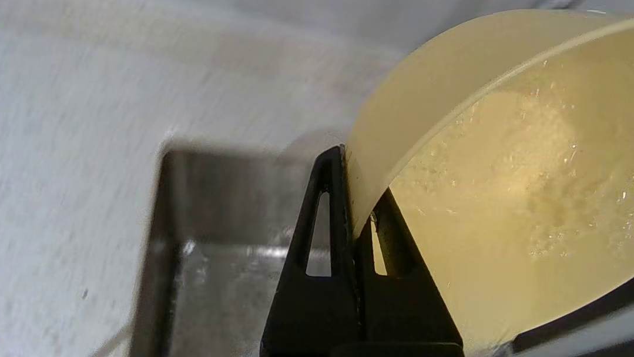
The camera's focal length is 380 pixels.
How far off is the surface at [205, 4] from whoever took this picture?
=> It's roughly 332 mm from the lens.
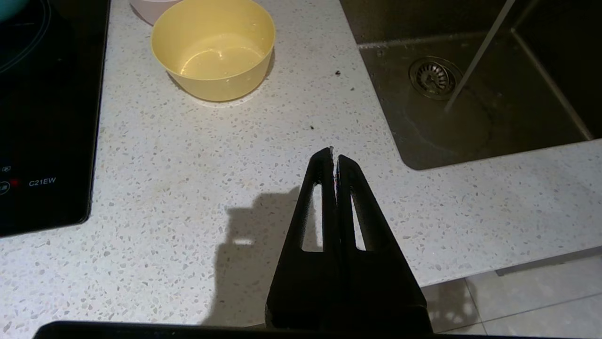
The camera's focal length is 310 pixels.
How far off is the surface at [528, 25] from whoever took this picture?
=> It's roughly 677 mm from the lens.
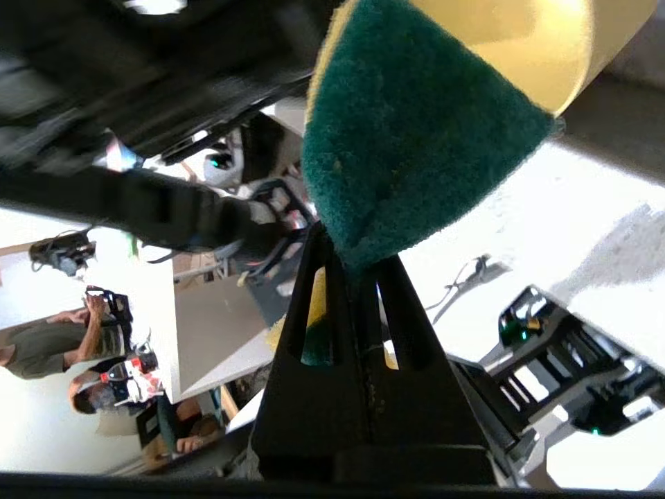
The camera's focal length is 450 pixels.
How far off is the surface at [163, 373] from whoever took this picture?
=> It's roughly 1667 mm from the lens.
